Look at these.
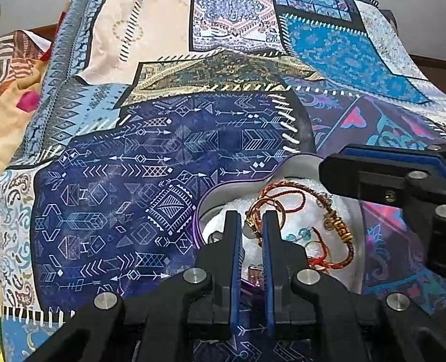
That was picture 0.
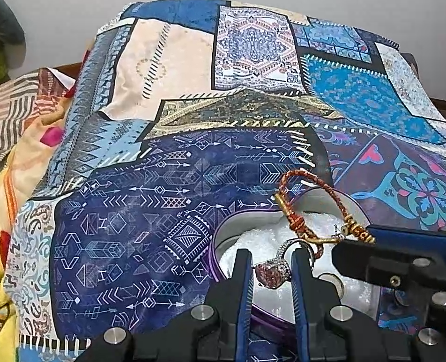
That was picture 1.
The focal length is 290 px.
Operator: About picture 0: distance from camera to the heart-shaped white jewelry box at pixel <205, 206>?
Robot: 15.5 centimetres.
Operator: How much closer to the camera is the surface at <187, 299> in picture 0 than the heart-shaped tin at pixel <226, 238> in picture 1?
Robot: 8.1 centimetres.
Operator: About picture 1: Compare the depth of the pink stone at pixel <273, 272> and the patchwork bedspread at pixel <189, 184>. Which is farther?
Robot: The patchwork bedspread.
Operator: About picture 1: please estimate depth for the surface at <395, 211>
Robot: 19.4 centimetres.
